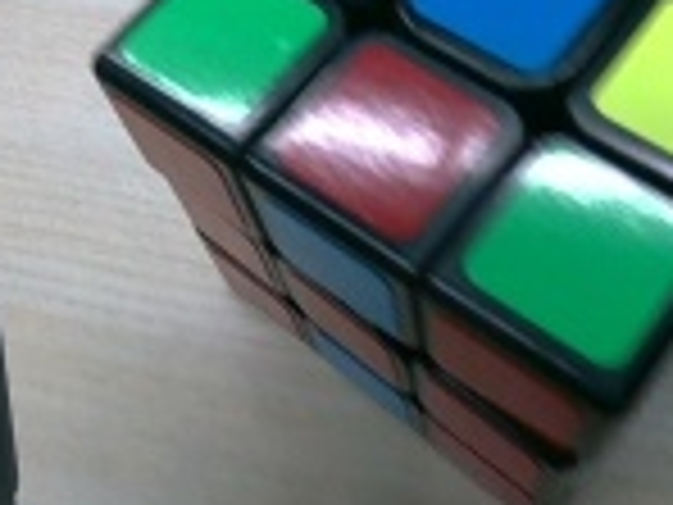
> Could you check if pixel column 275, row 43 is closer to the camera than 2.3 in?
no
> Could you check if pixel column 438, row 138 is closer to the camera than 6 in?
yes
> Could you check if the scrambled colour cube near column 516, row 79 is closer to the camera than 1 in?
no
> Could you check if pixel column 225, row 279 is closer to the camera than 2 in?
no
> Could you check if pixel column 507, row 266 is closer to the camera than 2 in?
no
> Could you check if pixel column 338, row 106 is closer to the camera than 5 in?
yes
